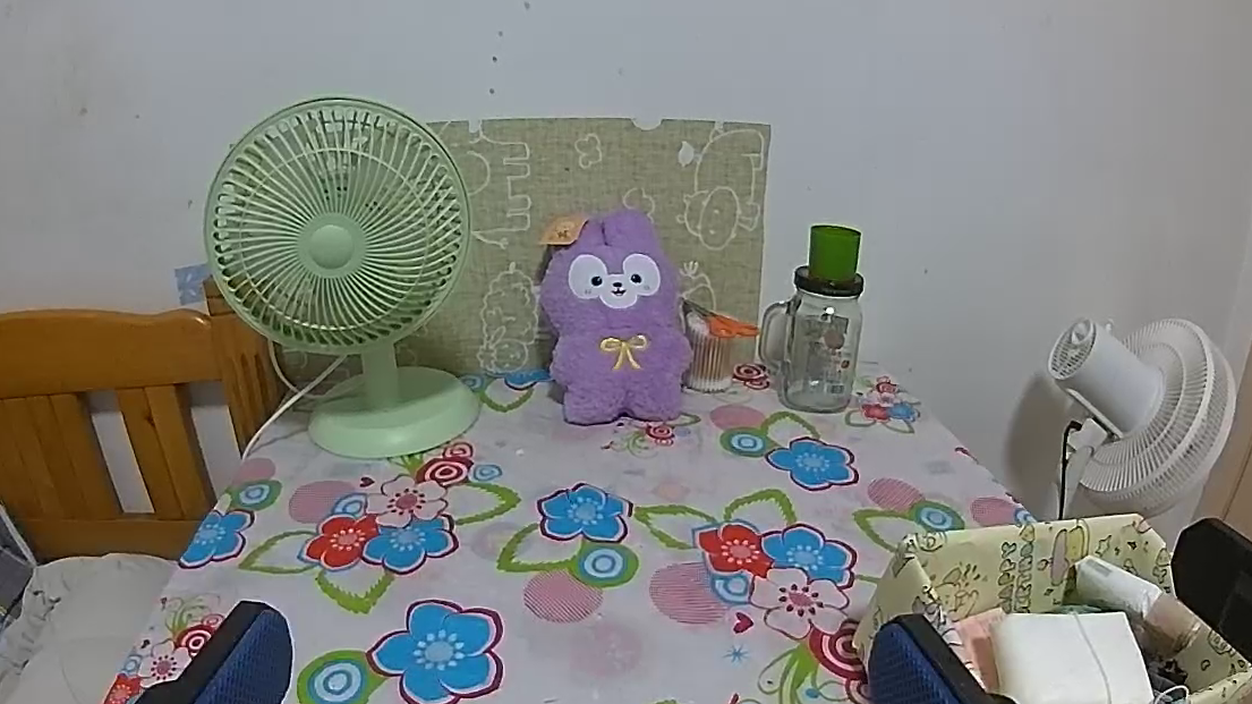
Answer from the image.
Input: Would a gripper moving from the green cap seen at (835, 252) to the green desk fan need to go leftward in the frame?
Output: Yes.
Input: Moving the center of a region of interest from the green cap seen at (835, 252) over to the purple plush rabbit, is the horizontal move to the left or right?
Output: Left.
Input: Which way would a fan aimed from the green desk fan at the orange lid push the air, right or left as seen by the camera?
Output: Right.
